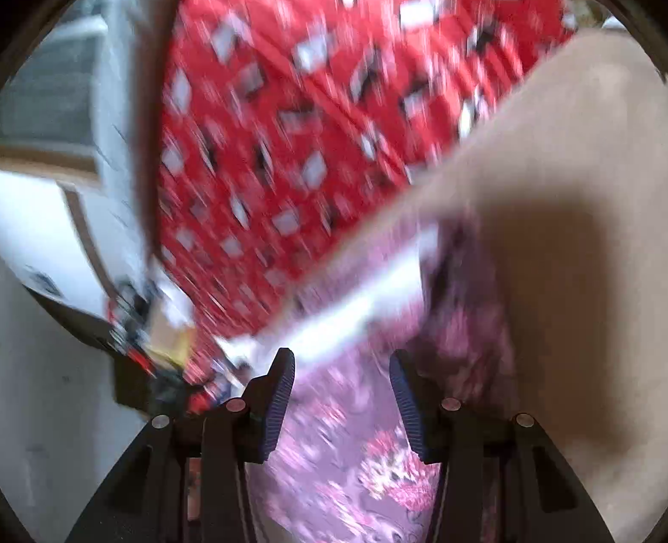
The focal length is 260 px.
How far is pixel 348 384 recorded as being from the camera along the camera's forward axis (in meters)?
0.186

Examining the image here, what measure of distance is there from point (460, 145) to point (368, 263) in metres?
0.122

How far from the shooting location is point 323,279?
29.6 cm

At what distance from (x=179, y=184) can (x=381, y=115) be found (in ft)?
0.822

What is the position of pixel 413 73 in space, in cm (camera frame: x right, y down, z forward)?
(6.6, -16.9, 16.8)

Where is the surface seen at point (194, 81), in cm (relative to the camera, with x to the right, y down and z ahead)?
(-13.2, -18.2, 17.2)

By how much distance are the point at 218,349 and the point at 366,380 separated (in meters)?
0.827

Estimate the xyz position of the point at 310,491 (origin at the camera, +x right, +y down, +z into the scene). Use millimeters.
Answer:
(-22, 194, 171)

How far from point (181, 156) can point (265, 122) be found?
0.372 ft

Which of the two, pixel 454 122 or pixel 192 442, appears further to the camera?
pixel 454 122

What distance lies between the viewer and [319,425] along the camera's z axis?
0.199 meters

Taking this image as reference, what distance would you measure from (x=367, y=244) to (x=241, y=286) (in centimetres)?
31.8

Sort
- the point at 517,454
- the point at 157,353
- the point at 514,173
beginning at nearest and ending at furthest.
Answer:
the point at 517,454 → the point at 514,173 → the point at 157,353

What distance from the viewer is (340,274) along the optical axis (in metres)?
0.262

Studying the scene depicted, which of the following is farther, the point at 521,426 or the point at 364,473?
the point at 364,473

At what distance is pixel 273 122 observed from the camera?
218 millimetres

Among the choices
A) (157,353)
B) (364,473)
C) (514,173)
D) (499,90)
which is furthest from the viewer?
(157,353)

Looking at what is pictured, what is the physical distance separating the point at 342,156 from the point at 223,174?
137mm

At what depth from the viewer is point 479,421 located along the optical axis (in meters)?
0.065

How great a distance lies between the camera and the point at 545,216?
91mm

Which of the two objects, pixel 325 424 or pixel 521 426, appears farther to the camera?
pixel 325 424

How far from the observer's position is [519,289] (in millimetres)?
97

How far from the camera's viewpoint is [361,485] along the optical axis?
129mm
